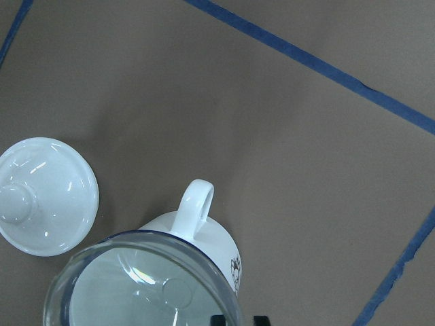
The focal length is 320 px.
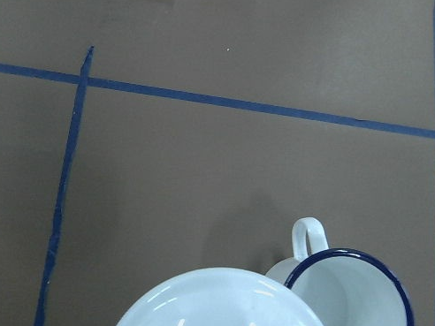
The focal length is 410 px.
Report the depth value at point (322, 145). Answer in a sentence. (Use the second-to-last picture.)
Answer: It's 25.2 cm away.
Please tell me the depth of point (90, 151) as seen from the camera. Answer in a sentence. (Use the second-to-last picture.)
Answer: Its depth is about 28.2 cm.
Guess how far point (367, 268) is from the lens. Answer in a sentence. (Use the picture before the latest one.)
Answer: It's roughly 25.1 cm from the lens.
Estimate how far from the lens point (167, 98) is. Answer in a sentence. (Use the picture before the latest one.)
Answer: It's about 26.9 cm away.
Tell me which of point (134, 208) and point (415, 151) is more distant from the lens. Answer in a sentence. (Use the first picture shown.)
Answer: Point (134, 208), it's more distant.
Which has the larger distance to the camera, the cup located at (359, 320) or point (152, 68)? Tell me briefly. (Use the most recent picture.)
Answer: Farther: point (152, 68)
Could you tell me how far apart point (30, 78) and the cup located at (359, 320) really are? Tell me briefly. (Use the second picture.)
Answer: Best guess: 38.8 cm.
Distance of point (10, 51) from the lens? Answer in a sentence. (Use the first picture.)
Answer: It's roughly 28.8 cm from the lens.
